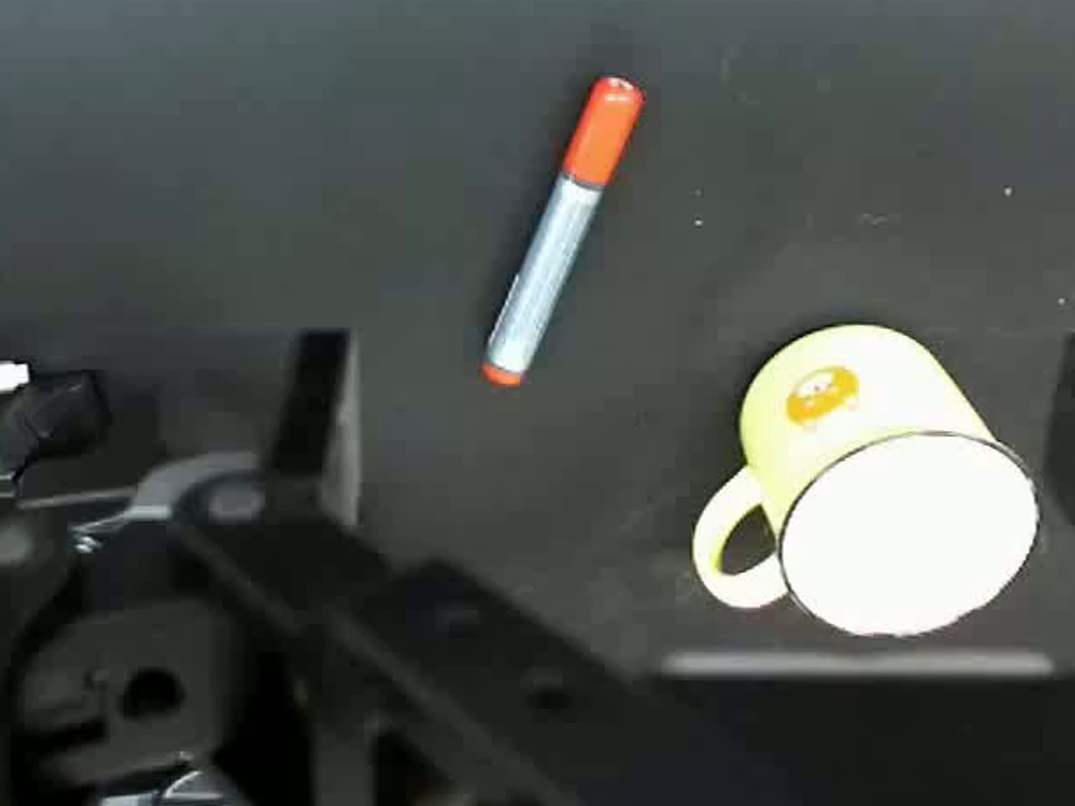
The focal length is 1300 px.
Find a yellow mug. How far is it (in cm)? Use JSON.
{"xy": [892, 490], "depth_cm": 45.9}
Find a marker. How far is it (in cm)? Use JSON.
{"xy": [616, 101], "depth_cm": 46.1}
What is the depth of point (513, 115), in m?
0.48
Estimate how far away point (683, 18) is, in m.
0.47
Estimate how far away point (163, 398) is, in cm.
52.9
